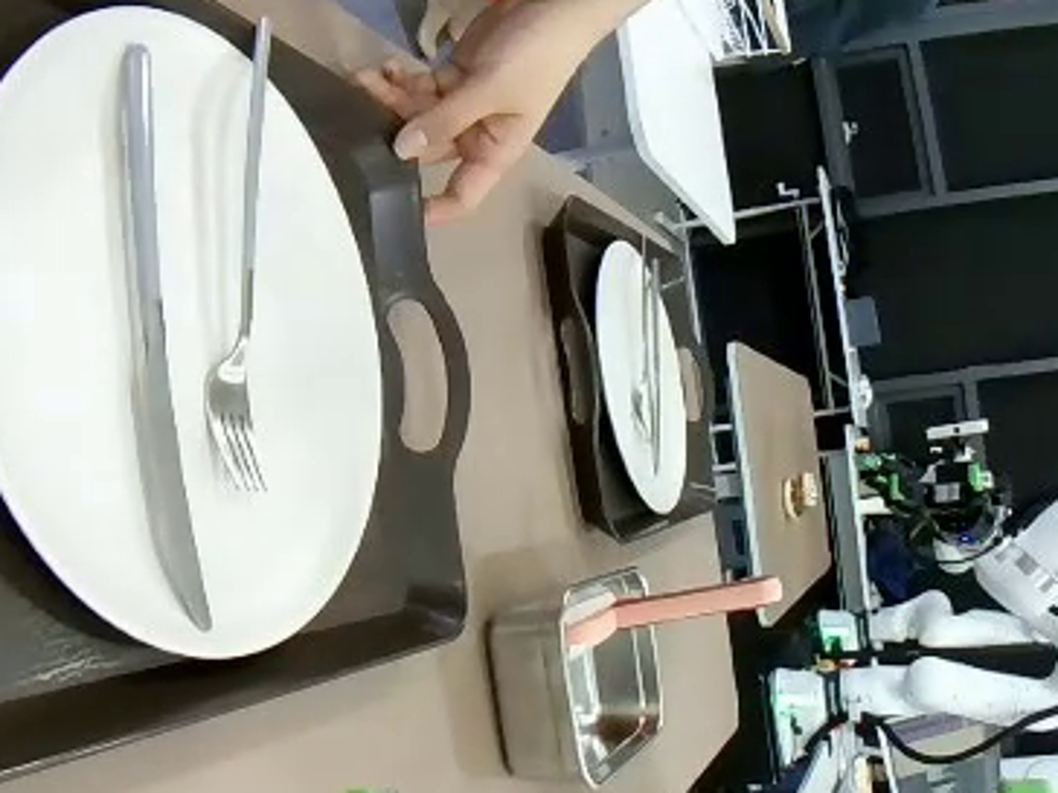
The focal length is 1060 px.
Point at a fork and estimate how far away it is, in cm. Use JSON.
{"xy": [231, 411], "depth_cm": 40.4}
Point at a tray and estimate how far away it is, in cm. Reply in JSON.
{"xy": [579, 230], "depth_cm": 89.1}
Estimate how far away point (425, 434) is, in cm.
59.7
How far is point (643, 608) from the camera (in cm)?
68.0
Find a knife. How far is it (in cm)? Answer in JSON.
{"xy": [152, 411], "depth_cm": 35.5}
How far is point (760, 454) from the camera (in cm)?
232.4
